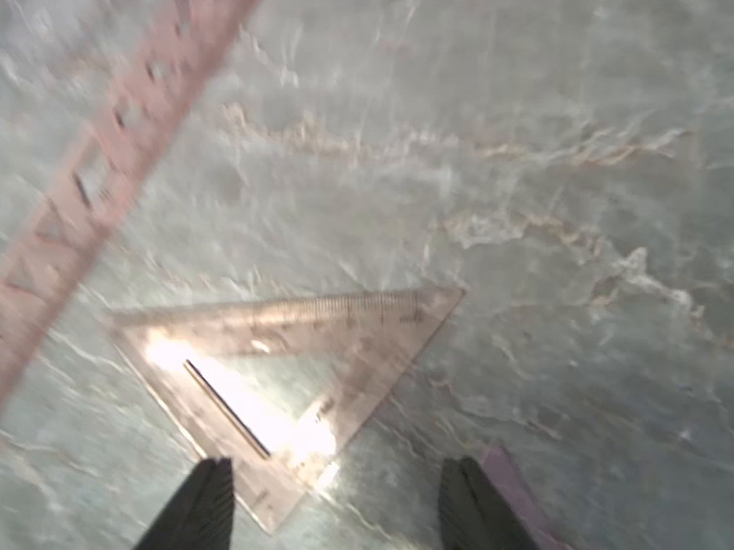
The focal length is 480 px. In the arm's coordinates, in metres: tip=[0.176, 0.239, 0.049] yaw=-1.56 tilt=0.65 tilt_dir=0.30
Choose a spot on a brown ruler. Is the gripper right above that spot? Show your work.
Brown ruler: pixel (103, 186)
Spot straight below the gripper: (365, 431)
Error right in the image ~ -0.094 m
Error up in the image ~ 0.072 m
Image right, in the arm's axes = (cos(yaw), sin(yaw)) = (cos(-1.56), sin(-1.56)) = (0.011, -1.000)
Image up, in the arm's axes = (-sin(yaw), cos(yaw)) = (1.000, 0.011)
Move = error right * image right + error up * image up = -0.094 * (0.011, -1.000) + 0.072 * (1.000, 0.011) = (0.071, 0.095) m
Goal = tip + move = (0.176, 0.239) + (0.071, 0.095) = (0.247, 0.334) m
Length of the move = sqrt(0.071**2 + 0.095**2) = 0.119 m
Lined up (within 0.02 m)? 0.119 >= 0.02, so no
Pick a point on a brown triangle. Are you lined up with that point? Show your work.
Brown triangle: pixel (295, 348)
Spot straight below the gripper: (365, 431)
Error right in the image ~ -0.022 m
Error up in the image ~ 0.021 m
Image right, in the arm's axes = (cos(yaw), sin(yaw)) = (cos(-1.56), sin(-1.56)) = (0.011, -1.000)
Image up, in the arm's axes = (-sin(yaw), cos(yaw)) = (1.000, 0.011)
Move = error right * image right + error up * image up = -0.022 * (0.011, -1.000) + 0.021 * (1.000, 0.011) = (0.021, 0.022) m
Goal = tip + move = (0.176, 0.239) + (0.021, 0.022) = (0.197, 0.261) m
Length of the move = sqrt(0.021**2 + 0.022**2) = 0.030 m
Lined up (within 0.02 m)? 0.030 >= 0.02, so no
